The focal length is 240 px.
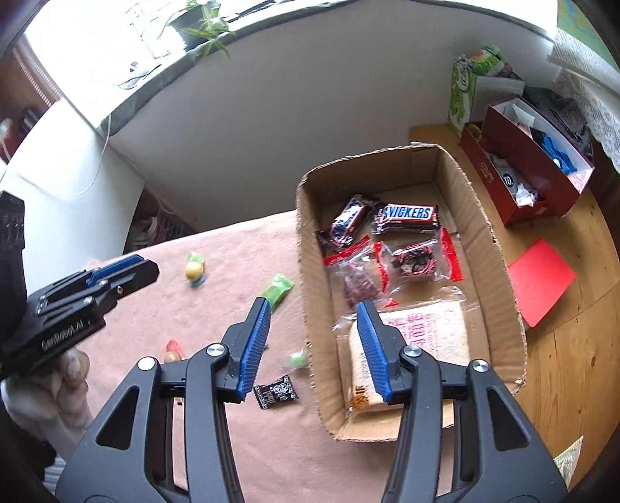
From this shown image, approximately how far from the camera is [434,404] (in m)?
0.049

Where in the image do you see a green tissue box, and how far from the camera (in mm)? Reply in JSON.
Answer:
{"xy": [463, 92], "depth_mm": 470}

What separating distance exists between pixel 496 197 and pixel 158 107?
3.147 ft

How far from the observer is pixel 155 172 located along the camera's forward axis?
731 mm

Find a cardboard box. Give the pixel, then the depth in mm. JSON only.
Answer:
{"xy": [500, 279], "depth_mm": 160}

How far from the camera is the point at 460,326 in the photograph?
16.6cm

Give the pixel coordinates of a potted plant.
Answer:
(197, 23)

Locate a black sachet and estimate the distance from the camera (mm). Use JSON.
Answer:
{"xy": [276, 391], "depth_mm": 214}

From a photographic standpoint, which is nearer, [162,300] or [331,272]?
[331,272]

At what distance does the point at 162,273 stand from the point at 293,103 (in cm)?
54.5

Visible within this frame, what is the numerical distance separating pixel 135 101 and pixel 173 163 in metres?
0.284

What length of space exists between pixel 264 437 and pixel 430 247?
27.1 centimetres

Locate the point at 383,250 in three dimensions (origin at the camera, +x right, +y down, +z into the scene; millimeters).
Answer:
(73, 6, 234)

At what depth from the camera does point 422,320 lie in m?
0.170

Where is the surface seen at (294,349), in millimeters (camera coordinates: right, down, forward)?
(-18, 113, 239)

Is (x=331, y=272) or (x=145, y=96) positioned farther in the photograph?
(x=145, y=96)

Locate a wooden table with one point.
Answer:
(581,348)

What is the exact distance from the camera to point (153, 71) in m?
0.513

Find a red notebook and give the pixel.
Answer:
(538, 282)

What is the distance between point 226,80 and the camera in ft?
1.602

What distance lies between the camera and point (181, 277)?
32.4 centimetres

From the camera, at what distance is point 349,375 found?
0.605 ft
